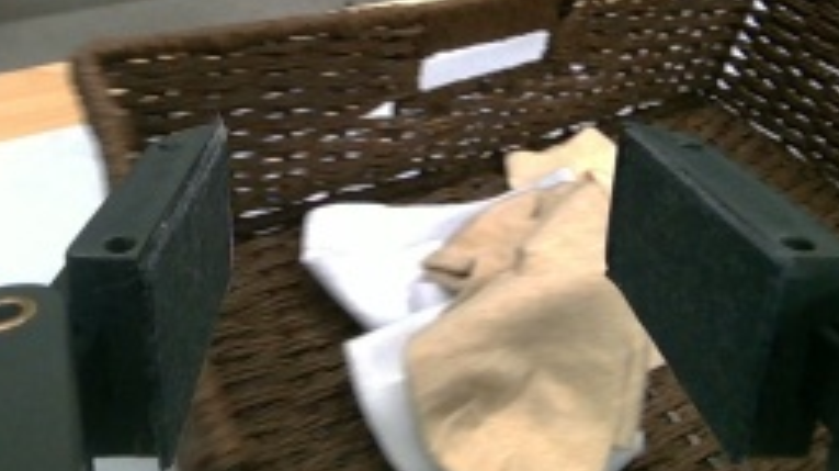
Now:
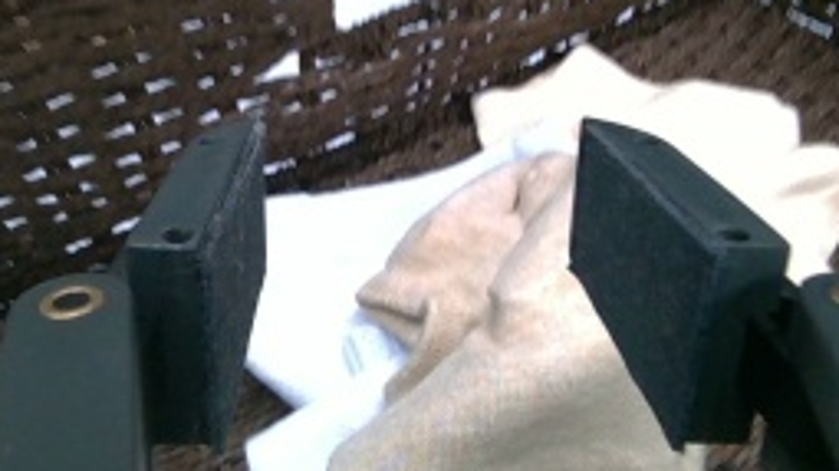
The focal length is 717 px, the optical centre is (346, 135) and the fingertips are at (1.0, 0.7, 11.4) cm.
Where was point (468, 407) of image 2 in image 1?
[499, 303]
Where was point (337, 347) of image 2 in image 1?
[407, 295]
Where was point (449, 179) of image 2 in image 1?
[488, 201]
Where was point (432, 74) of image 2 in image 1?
[479, 133]
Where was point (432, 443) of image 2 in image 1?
[474, 321]
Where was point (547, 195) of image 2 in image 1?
[558, 205]
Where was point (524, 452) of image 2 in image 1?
[532, 342]
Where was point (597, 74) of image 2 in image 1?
[601, 146]
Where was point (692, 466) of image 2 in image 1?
[639, 371]
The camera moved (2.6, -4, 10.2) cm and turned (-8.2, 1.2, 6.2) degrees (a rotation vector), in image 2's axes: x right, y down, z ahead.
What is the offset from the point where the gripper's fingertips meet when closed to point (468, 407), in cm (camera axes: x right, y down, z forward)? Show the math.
Same point in image 1: (499, 303)
Lens distortion: small
Without the rotation = (499, 303) rotated by (8.2, -1.2, -6.2) degrees = (492, 181)
Parallax in y = 181 - 407 = -226 px
Pixels from centre = 181 - 135 = 46 px
Depth = (focal length * move down - pixels from centre * move ahead) / parallax = (717 * (-4) - 46 * 10.2) / (-226) = (-2868 - 469.2) / (-226) = -3337.2 / (-226) = 14.8 cm
Right of the camera = (x - centre x) * depth / focal length = (468 - 346) * 14.8 / 717 = 2.5 cm
Down from the camera = (y - centre y) * depth / focal length = (407 - 135) * 14.8 / 717 = 5.6 cm
Offset = (right, down, depth) - fingertips = (2.5, 5.6, 14.8) - (1.0, 0.7, 11.4) = (1.5, 4.9, 3.4) cm
Would closing now pinch that exact spot? no
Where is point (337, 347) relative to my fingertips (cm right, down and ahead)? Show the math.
Same point in image 1: (407, 295)
Lens distortion: small
Without the rotation = (407, 295) rotated by (8.2, -1.2, -6.2) degrees = (402, 183)
Parallax in y = 183 - 347 = -164 px
Pixels from centre = 183 - 135 = 48 px
Depth = (focal length * move down - pixels from centre * move ahead) / parallax = (717 * (-4) - 48 * 10.2) / (-164) = (-2868 - 489.6) / (-164) = -3357.6 / (-164) = 20.5 cm
Right of the camera = (x - centre x) * depth / focal length = (337 - 346) * 20.5 / 717 = -0.3 cm
Down from the camera = (y - centre y) * depth / focal length = (347 - 135) * 20.5 / 717 = 6.1 cm
Offset = (right, down, depth) - fingertips = (-0.3, 6.1, 20.5) - (1.0, 0.7, 11.4) = (-1.3, 5.4, 9.1) cm
Would closing now pinch that exact spot? no
